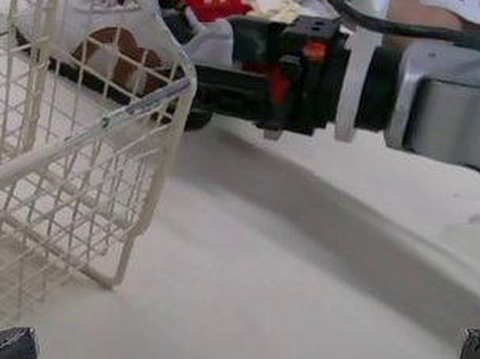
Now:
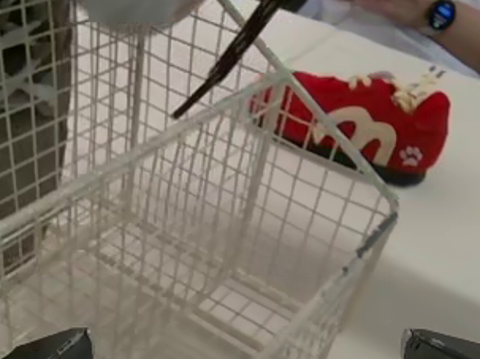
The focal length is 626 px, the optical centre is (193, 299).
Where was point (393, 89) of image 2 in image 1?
[249, 9]
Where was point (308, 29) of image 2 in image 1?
out of view
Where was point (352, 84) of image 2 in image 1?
out of view
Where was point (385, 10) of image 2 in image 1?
out of view
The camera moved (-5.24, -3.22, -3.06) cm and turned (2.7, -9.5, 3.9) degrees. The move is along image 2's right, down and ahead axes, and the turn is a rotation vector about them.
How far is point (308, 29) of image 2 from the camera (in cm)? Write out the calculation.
Match in image 1: out of view, so can't triangulate
Estimated depth ≈ 70.6 cm
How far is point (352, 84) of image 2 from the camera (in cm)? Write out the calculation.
Match in image 1: out of view, so can't triangulate
Estimated depth ≈ 47.3 cm
